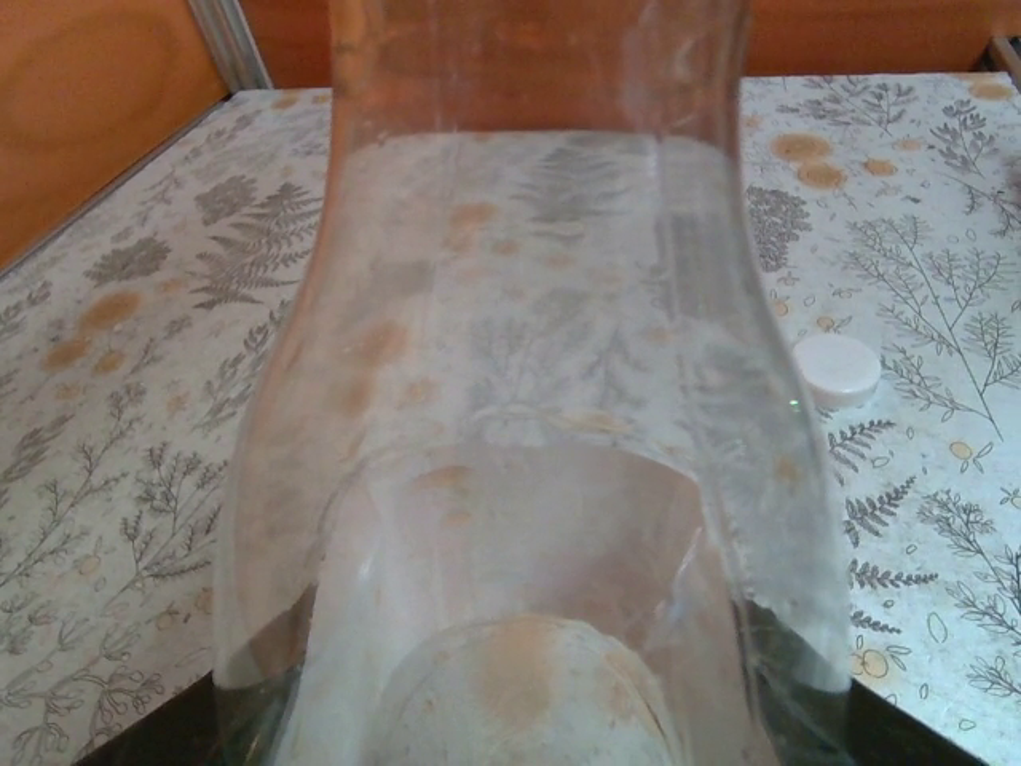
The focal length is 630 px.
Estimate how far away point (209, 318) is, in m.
0.389
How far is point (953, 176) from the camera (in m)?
0.389
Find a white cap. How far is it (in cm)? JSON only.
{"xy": [841, 371], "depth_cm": 28.1}
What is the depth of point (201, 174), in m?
0.533
